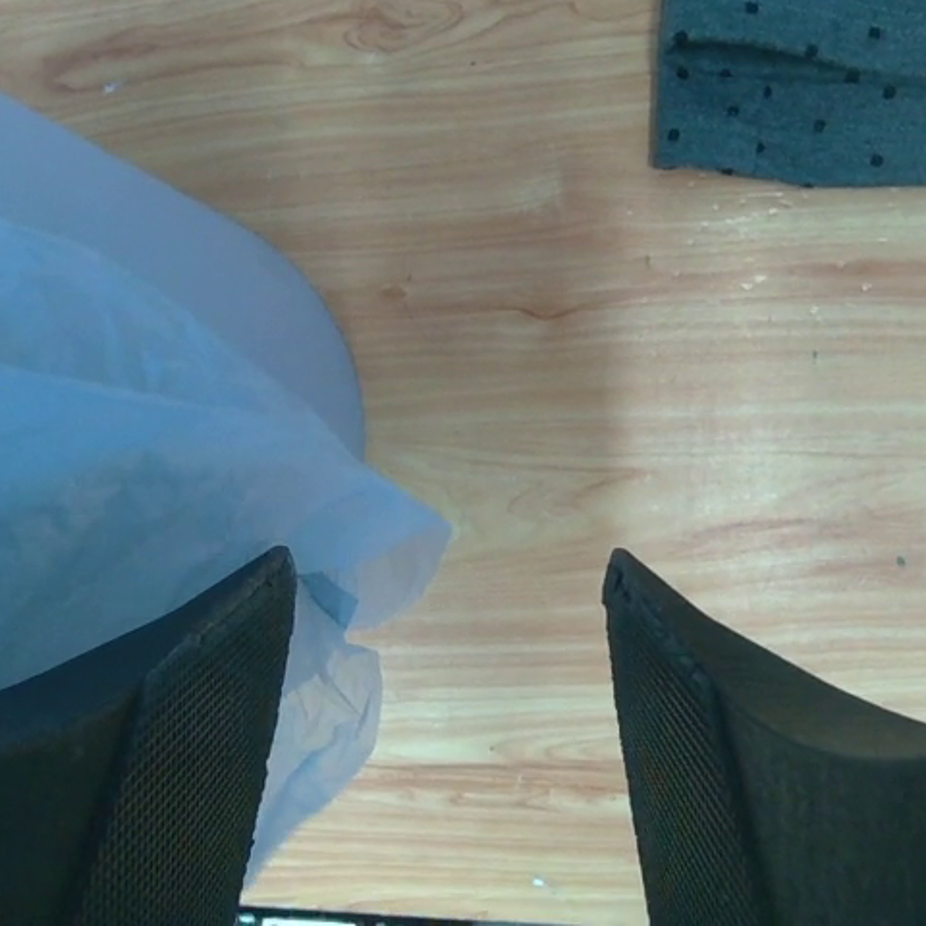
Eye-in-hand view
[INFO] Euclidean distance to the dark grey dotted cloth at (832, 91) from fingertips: 228 mm
